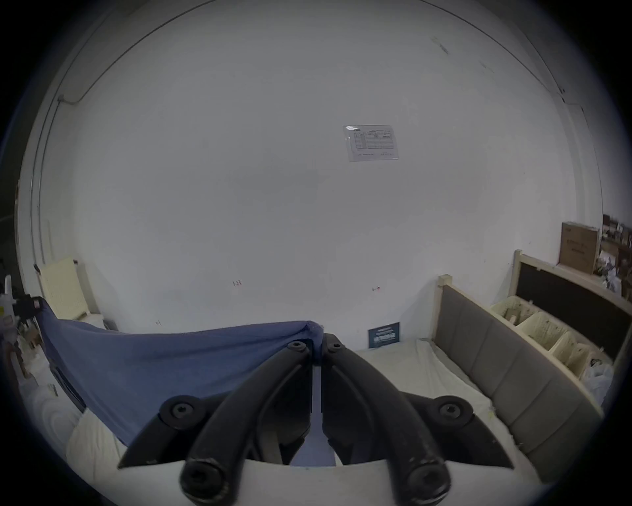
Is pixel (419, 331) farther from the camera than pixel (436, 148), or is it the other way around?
pixel (419, 331)

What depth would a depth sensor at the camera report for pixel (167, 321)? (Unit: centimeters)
81.1 centimeters

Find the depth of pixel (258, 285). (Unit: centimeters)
78.4 centimeters

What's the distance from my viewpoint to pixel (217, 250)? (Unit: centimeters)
74.4 centimeters

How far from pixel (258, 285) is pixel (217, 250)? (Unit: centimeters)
23.7 centimeters

